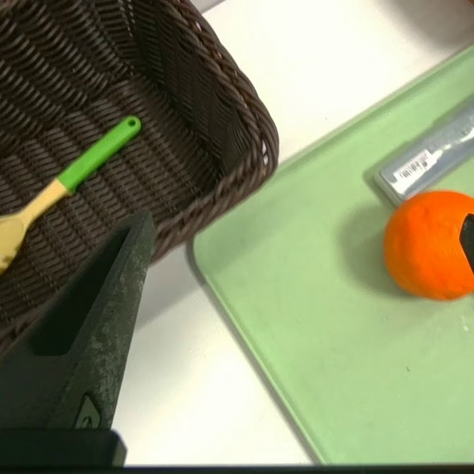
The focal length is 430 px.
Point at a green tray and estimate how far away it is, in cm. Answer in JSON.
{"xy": [383, 361], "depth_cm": 31.4}
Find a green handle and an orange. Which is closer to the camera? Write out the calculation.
Green handle: at (117, 137), depth ≈ 33.6 cm
Orange: at (427, 264), depth ≈ 26.0 cm
Compare the depths: 26.0 < 33.6
Answer: orange
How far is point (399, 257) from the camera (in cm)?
27.5
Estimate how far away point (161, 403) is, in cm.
31.6
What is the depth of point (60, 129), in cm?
35.0
